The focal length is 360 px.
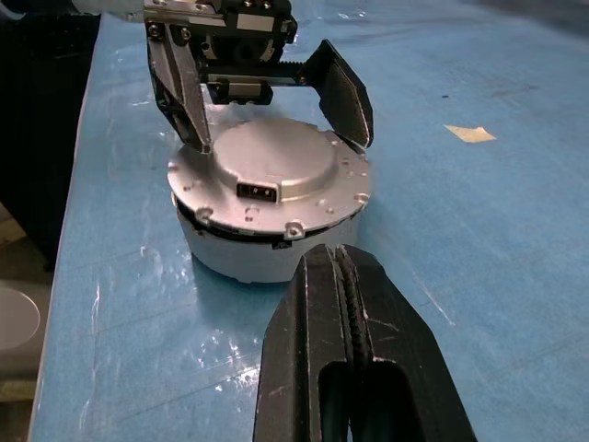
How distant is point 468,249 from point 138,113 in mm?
275

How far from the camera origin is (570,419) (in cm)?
12.8

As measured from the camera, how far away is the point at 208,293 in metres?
0.17

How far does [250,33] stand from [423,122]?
166mm

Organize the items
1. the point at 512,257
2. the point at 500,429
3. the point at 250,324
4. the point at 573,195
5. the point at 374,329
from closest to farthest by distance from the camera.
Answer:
the point at 374,329 → the point at 500,429 → the point at 250,324 → the point at 512,257 → the point at 573,195

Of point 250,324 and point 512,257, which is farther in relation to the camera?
point 512,257

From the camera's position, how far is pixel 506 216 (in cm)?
20.4

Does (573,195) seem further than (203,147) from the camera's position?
Yes

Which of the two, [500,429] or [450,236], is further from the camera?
[450,236]

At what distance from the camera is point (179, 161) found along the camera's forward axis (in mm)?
162

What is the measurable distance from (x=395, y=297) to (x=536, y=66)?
423 mm

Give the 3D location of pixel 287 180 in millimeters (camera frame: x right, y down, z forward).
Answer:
(-1, -16, 148)

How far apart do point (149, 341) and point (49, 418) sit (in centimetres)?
4.2

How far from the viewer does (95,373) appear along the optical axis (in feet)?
0.47

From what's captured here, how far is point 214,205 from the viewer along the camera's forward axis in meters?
0.14

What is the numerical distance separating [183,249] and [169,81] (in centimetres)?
8.4

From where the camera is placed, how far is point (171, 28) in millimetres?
161

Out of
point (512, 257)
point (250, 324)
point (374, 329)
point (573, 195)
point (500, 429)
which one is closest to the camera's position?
point (374, 329)

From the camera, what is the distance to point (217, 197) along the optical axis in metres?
0.15

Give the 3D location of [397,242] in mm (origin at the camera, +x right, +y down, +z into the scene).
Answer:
(57, 12, 191)

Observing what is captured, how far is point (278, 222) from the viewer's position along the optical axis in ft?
0.46

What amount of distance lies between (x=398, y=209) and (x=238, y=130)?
10.2cm

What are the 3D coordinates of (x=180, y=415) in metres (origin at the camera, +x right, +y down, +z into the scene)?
(-0.039, 0.071, 0.131)
